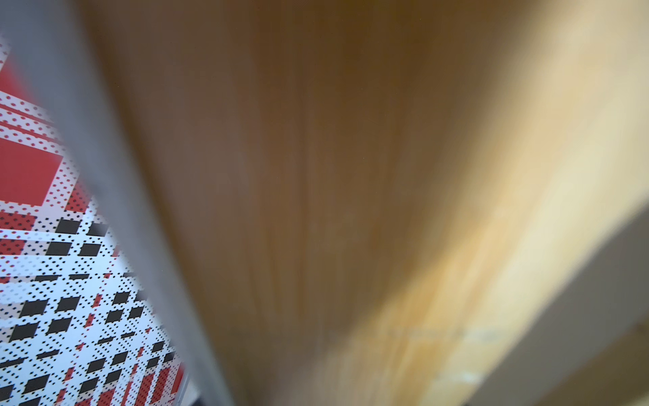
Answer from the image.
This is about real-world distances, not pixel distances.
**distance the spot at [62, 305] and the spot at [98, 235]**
approximately 0.104 m

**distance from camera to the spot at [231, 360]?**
approximately 0.057 m

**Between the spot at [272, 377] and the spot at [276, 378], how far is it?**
approximately 0.001 m

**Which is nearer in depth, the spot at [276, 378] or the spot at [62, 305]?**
the spot at [276, 378]

